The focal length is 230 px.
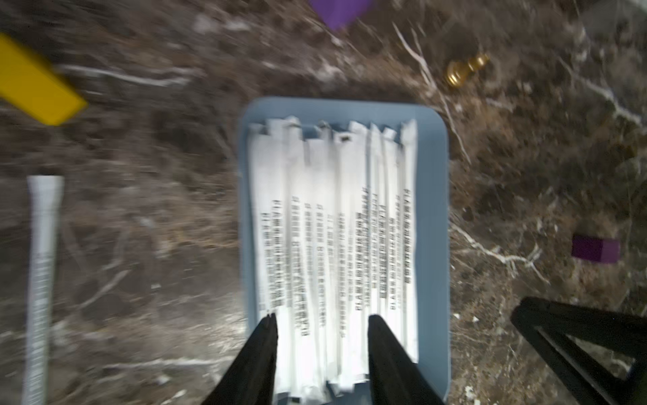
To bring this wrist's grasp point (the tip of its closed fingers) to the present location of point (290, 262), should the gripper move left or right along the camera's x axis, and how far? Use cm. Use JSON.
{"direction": "left", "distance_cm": 2.5}

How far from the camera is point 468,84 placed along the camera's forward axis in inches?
10.44

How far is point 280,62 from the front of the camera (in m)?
0.216

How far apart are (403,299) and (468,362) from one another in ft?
0.413

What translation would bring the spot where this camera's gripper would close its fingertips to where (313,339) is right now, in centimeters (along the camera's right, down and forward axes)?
(-0.4, 7.7, 12.1)

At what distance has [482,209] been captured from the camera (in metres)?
0.273

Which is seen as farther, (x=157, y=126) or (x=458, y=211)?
(x=458, y=211)

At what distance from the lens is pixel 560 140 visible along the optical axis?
300 mm

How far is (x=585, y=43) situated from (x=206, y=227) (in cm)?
52.4

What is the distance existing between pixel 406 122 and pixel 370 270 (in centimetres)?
14.5

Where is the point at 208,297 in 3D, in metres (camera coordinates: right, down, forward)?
(-0.099, 0.086, 0.205)

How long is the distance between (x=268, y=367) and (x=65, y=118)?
236mm

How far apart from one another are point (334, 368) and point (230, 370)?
7.69 inches

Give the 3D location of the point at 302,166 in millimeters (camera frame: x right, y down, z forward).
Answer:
(-15, -26, 211)

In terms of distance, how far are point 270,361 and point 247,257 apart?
0.395 ft

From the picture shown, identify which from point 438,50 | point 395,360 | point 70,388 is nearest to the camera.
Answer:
point 395,360

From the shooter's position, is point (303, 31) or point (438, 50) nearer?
point (303, 31)

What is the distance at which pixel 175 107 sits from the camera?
0.197 m

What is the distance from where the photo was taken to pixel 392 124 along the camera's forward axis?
22.9 cm

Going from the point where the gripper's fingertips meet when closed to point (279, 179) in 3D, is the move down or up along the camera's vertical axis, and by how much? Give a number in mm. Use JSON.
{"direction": "up", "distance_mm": 65}

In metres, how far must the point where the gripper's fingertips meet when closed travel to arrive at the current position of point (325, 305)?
0.133

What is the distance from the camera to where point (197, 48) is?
0.655 ft

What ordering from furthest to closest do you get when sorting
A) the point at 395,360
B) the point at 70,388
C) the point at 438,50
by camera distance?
the point at 438,50
the point at 70,388
the point at 395,360

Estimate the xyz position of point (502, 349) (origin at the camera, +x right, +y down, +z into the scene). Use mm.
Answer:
(231, 180, 283)

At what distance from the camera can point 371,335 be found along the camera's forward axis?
9.0 centimetres

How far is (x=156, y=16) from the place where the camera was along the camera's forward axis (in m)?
0.192

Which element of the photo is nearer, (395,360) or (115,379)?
(395,360)
